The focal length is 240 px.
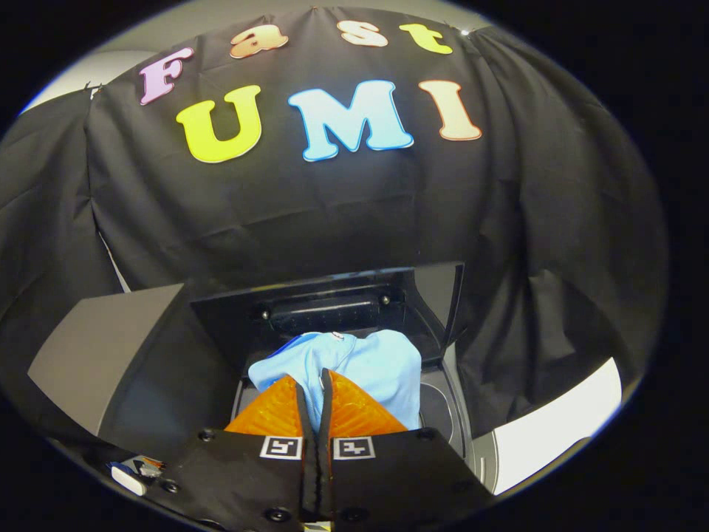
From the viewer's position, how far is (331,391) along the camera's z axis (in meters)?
0.104

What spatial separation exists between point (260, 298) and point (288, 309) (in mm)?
37

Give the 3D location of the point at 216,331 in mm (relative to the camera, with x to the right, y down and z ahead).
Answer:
(-193, 106, 290)

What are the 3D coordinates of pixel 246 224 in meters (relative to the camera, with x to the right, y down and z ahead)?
(-0.373, -0.169, 0.773)

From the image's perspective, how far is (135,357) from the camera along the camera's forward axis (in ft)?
0.549

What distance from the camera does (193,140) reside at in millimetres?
597

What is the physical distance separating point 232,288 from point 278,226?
1.138ft

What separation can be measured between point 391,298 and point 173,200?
839 millimetres

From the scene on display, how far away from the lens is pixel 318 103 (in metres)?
0.599

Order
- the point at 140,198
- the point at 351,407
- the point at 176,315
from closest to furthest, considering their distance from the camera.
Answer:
the point at 351,407 → the point at 176,315 → the point at 140,198

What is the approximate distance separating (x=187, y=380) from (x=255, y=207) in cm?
66.9

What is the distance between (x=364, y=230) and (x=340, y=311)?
578mm

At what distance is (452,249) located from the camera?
87.1 cm

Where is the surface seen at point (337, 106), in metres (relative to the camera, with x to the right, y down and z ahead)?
(-0.028, -0.580, 0.606)

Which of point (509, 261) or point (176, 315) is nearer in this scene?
point (176, 315)

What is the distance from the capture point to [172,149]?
0.580 metres

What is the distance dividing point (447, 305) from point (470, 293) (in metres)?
0.791

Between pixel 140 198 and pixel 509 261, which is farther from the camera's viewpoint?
pixel 509 261

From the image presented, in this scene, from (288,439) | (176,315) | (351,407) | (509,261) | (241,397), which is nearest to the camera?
(288,439)

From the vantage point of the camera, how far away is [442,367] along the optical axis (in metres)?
0.350

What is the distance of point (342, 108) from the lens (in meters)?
0.611

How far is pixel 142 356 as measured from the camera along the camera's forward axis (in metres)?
0.177

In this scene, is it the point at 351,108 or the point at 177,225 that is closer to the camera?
the point at 351,108
